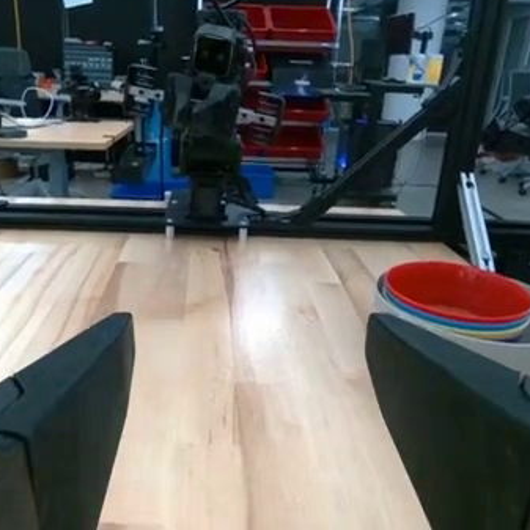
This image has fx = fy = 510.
Q: How much left-right adjustment before the fingers are lined up with the red bowl @ column 463, row 293? I need it in metres.
A: right: 0.23
Q: From the fingertips, how far forward (along the gripper axis) is the red bowl @ column 463, row 293? I need it in metres.
A: 0.34
